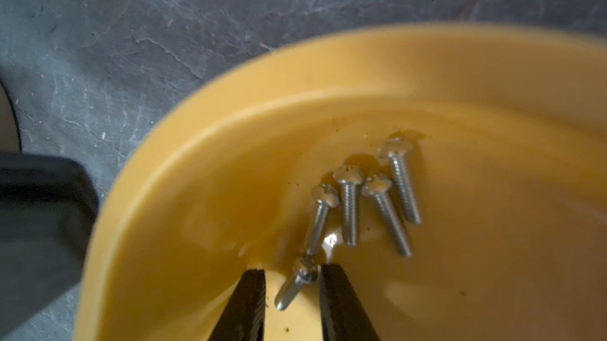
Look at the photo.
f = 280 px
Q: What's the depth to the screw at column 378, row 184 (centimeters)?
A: 8.4 centimeters.
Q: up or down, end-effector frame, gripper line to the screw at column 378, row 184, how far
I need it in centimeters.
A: 3.6 centimeters up.
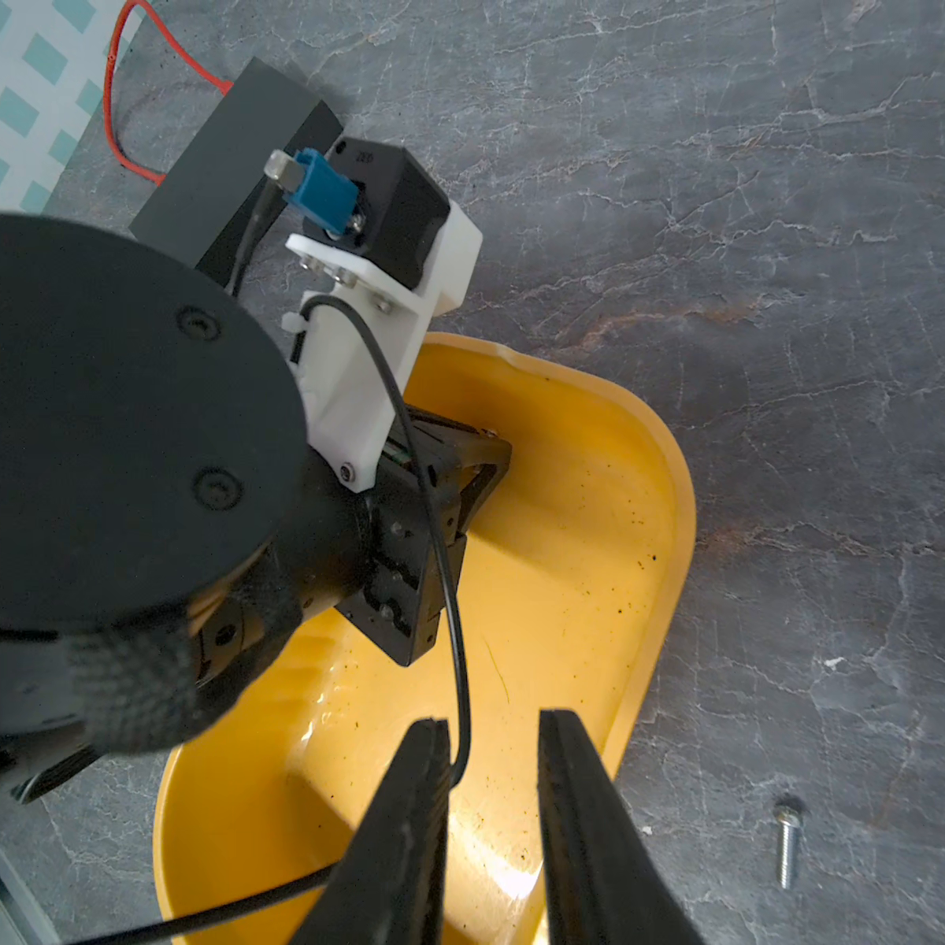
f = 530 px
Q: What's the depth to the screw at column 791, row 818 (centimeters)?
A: 19.0 centimeters.
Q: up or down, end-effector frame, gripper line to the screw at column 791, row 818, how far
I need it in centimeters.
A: 10.6 centimeters down.
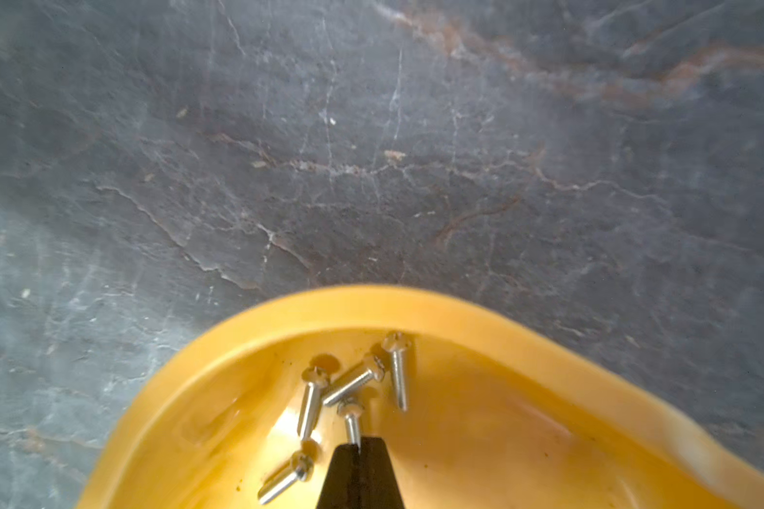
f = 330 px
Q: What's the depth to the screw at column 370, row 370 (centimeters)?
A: 10.7 centimeters.
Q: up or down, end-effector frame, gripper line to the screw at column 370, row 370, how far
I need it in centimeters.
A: 1.6 centimeters up.
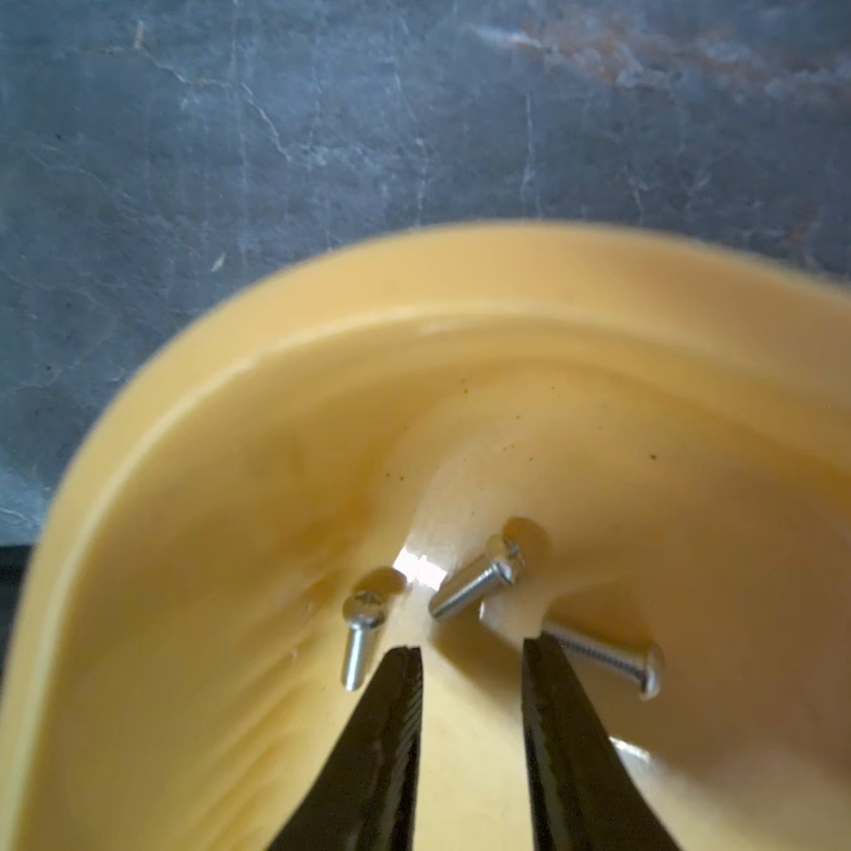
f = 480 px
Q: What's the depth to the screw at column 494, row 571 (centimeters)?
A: 9.8 centimeters.
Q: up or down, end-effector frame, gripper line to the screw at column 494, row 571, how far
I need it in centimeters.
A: 1.6 centimeters up.
